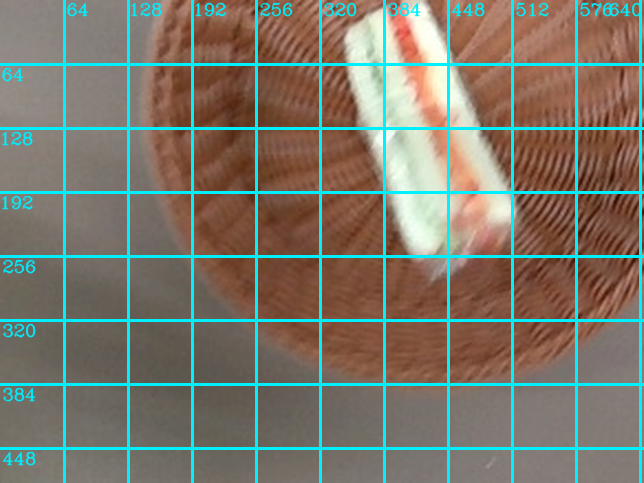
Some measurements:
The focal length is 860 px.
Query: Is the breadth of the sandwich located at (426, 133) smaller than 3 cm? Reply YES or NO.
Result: NO
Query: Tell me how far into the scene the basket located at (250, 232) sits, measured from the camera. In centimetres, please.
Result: approx. 49.9 cm
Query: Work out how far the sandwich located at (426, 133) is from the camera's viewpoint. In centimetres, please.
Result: approx. 40.4 cm
